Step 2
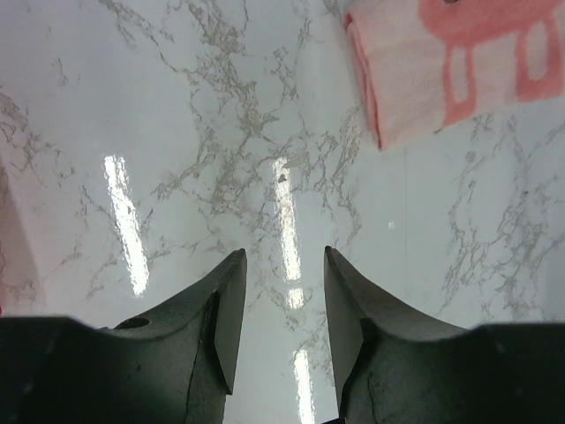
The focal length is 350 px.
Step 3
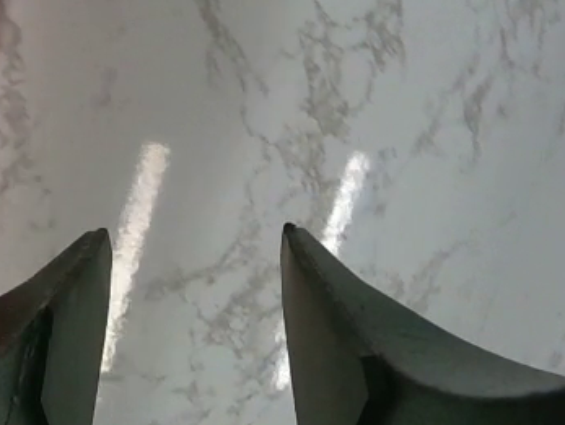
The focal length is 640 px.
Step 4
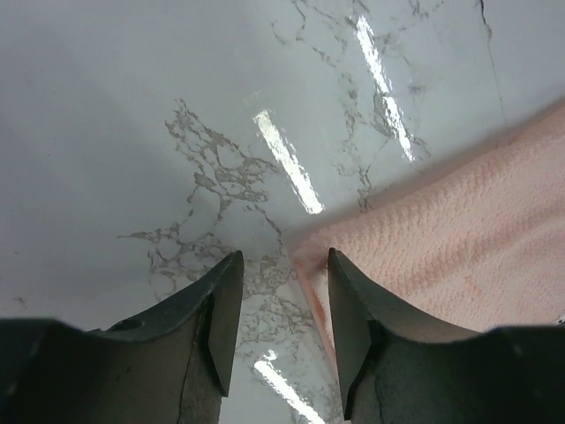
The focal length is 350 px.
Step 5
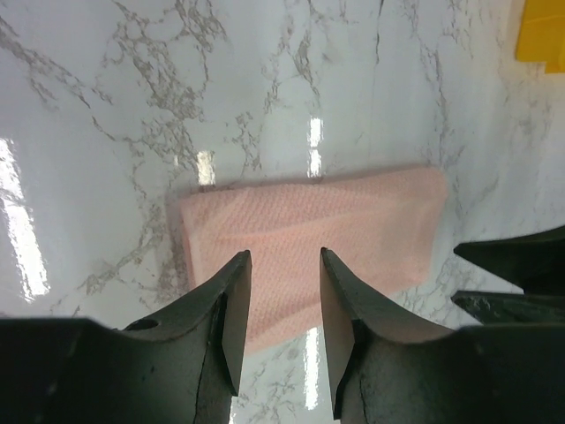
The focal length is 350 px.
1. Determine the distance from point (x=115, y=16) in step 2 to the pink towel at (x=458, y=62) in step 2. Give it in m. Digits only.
0.280
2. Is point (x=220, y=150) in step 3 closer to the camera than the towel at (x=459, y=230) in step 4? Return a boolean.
false
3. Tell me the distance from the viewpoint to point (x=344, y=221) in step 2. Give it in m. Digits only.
0.337
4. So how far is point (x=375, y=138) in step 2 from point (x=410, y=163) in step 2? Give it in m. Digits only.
0.062
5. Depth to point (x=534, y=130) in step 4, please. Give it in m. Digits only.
0.203
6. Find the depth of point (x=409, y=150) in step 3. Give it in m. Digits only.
0.376
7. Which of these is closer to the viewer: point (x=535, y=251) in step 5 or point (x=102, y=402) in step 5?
point (x=102, y=402) in step 5
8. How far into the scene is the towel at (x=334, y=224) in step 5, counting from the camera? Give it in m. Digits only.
0.296
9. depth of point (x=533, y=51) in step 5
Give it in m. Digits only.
0.363
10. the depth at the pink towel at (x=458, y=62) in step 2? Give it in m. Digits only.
0.301
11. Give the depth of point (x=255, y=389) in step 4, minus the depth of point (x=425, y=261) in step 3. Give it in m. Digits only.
-0.226
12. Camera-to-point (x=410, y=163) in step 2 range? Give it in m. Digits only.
0.345
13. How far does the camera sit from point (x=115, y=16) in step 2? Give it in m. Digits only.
0.245
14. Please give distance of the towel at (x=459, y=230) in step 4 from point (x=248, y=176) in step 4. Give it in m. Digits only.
0.123
